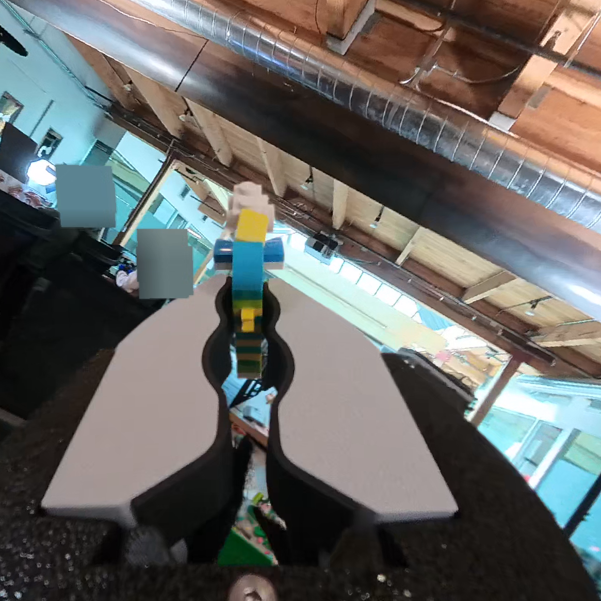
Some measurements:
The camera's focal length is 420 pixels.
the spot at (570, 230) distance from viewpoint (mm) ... 3073
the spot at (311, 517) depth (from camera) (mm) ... 70
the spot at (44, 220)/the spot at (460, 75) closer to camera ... spot at (44, 220)
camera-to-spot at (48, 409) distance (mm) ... 73
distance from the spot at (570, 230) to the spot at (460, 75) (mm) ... 1278
